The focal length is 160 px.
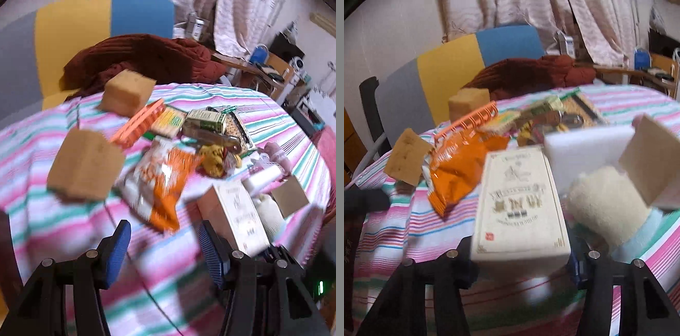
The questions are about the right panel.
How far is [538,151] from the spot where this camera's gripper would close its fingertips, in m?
0.062

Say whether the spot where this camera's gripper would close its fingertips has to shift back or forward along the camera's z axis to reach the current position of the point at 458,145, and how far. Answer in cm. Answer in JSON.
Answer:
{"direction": "forward", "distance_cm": 4.1}

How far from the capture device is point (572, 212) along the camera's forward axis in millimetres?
117

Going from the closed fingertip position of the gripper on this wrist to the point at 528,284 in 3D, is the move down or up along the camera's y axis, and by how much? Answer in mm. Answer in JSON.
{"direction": "down", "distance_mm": 39}

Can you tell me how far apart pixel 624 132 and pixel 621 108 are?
0.247 m

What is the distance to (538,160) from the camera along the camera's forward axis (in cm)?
12.4

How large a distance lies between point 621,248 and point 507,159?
110 millimetres

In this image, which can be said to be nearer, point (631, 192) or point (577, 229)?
point (631, 192)

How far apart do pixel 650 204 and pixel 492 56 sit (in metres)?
0.975

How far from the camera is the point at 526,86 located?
558 millimetres

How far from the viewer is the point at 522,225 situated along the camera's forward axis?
8.2 centimetres

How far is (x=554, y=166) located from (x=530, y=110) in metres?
0.164

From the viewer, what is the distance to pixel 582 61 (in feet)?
3.027

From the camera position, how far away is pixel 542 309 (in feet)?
0.251

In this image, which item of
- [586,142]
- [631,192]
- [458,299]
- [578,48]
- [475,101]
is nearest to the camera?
[458,299]

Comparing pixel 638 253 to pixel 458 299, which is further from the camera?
pixel 638 253

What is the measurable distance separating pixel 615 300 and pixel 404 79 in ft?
3.786

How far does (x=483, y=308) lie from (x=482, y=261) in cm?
6.1

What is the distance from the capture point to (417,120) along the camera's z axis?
2.685 ft

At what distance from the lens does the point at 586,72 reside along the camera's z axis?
50.1 cm

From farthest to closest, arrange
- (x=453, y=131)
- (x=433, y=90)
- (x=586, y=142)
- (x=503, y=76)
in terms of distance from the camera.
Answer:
1. (x=433, y=90)
2. (x=503, y=76)
3. (x=453, y=131)
4. (x=586, y=142)

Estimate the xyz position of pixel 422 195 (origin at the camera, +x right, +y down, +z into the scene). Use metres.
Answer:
(-0.124, 0.035, 0.191)

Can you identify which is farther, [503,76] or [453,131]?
[503,76]

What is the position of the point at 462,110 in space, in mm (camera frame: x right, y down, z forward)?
(-99, -113, 289)

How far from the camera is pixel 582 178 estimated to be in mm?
114

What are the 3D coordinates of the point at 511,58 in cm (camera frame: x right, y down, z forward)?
(-0.9, -42.8, 51.6)

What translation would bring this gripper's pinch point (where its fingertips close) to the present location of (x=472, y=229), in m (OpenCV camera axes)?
(-0.049, 0.012, 0.016)
